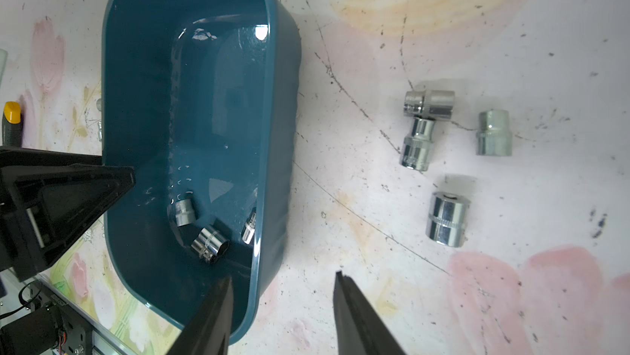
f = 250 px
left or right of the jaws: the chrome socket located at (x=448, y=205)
right
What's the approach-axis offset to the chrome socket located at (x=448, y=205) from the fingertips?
5.5 centimeters
